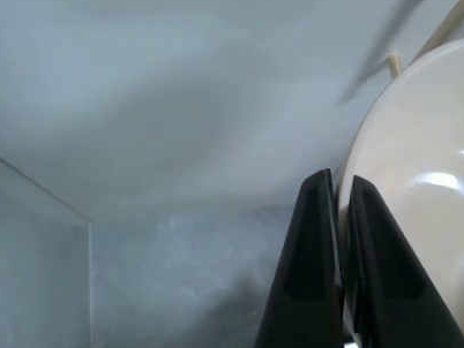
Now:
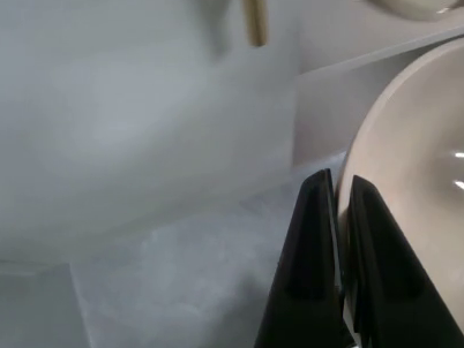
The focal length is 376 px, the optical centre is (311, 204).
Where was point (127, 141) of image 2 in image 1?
[245, 140]
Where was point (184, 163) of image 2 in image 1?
[257, 165]
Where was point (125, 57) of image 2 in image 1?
[299, 92]
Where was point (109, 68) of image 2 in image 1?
[285, 96]
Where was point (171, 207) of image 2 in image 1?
[211, 199]
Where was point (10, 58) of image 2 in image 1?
[250, 79]
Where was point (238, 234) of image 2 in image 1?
[245, 236]
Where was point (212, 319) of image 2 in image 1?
[206, 306]
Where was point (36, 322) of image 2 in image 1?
[62, 270]
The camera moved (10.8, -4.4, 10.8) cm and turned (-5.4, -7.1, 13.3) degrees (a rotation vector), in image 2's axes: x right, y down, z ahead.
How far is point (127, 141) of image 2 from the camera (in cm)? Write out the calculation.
In image 1: (245, 140)
Lens distortion: small
Without the rotation = (245, 140) rotated by (5.4, 7.1, -13.3) degrees = (274, 116)
Disparity in x = 274 − 127 = 147 px
Pixels from centre = 274 − 311 = -37 px
Depth = (focal length × move right − pixels from centre × move ahead) / disparity = (376 × 10.8 − (-37) × 10.8) / 147 = (4060.8 − (-399.6)) / 147 = 4460.4 / 147 = 30.3 cm
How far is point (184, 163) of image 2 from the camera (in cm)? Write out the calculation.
In image 1: (257, 165)
Lens distortion: small
Without the rotation = (257, 165) rotated by (5.4, 7.1, -13.3) degrees = (292, 138)
Disparity in x = 292 − 184 = 108 px
Pixels from centre = 292 − 311 = -19 px
Depth = (focal length × move right − pixels from centre × move ahead) / disparity = (376 × 10.8 − (-19) × 10.8) / 108 = (4060.8 − (-205.2)) / 108 = 4266 / 108 = 39.5 cm
